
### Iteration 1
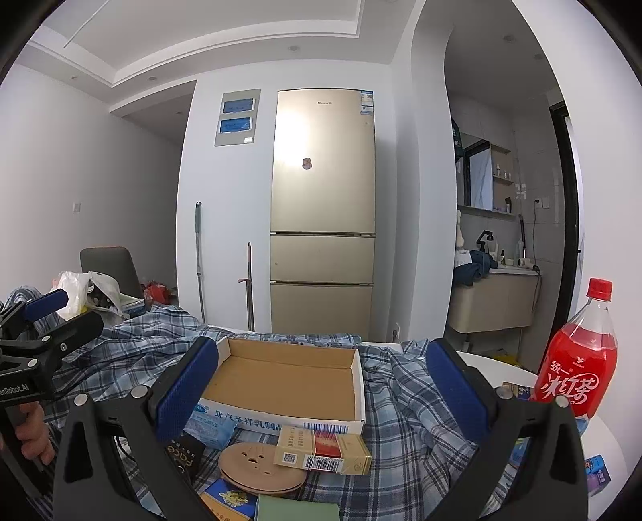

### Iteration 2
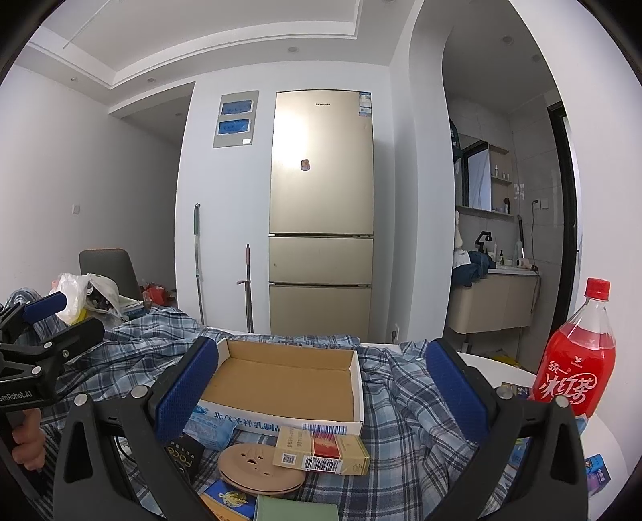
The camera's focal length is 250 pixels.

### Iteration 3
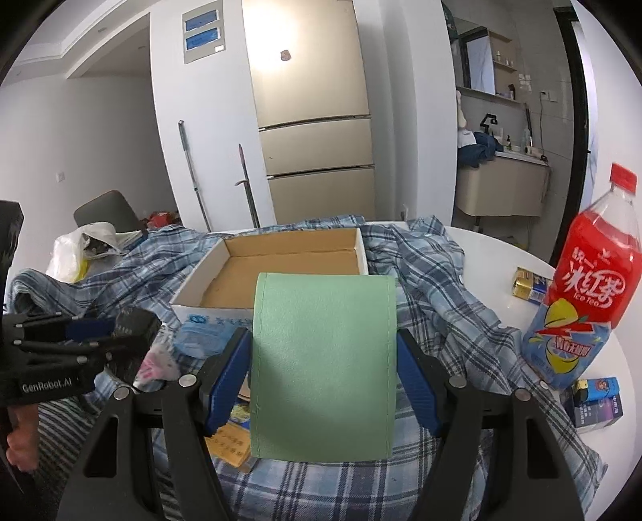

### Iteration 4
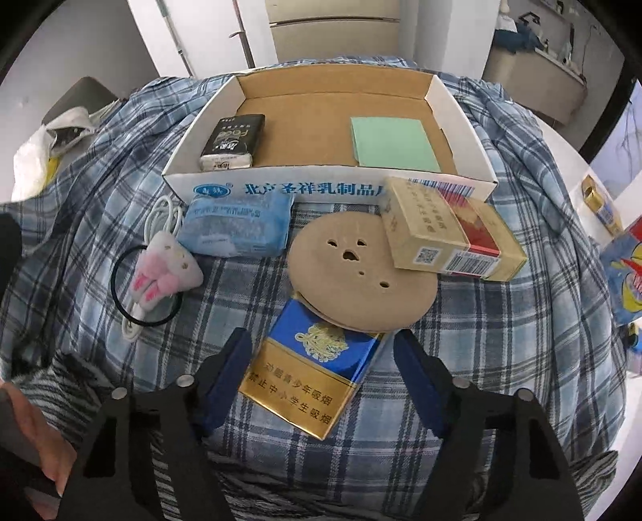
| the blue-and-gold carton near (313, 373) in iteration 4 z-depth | 0.1 m |
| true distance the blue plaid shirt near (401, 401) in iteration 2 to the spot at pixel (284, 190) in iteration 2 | 1.1 m |
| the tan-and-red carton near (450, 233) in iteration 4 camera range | 0.1 m |
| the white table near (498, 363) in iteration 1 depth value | 0.4 m |
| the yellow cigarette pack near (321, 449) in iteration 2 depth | 0.2 m |
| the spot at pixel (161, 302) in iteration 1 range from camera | 2.6 m |
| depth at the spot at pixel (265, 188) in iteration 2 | 1.7 m |
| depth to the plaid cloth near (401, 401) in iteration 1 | 0.3 m |
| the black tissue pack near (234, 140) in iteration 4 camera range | 0.2 m |
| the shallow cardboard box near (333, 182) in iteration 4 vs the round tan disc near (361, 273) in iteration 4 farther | The shallow cardboard box |
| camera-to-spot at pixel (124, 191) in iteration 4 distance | 0.2 m |
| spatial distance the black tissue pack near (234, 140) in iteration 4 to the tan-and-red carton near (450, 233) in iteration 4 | 0.2 m |
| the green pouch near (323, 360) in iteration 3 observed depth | 0.1 m |
